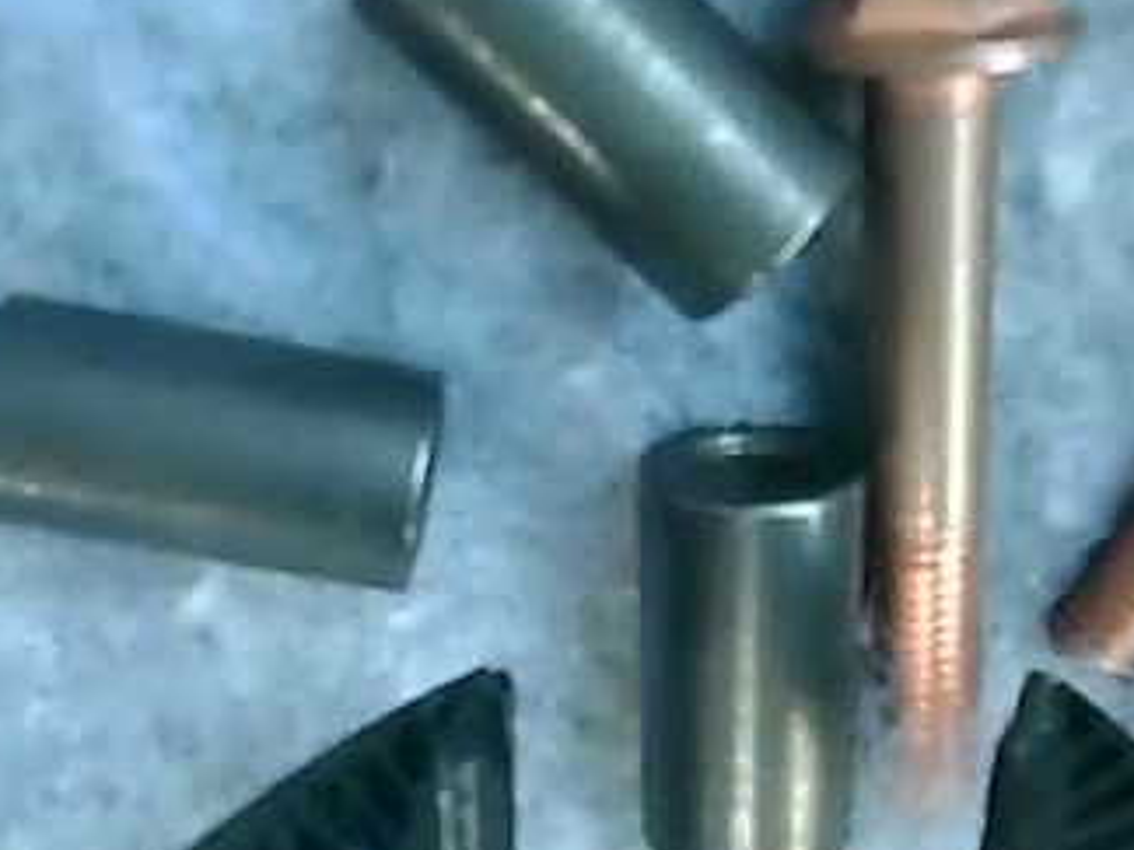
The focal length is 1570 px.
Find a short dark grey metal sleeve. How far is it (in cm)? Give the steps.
Pixel: (750, 648)
Edge pixels: (642, 657), (862, 657)
Span in the image = 862 − 642 = 220 px
Real span ≈ 1.8 cm
Distance = focal length × real span ÷ span in the image = 1570 × 1.8 ÷ 220 = 12.8 cm
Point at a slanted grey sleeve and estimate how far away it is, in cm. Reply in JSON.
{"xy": [607, 57], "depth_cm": 10.6}
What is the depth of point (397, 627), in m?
0.14
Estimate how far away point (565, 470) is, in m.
0.13
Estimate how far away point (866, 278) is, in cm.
12.1
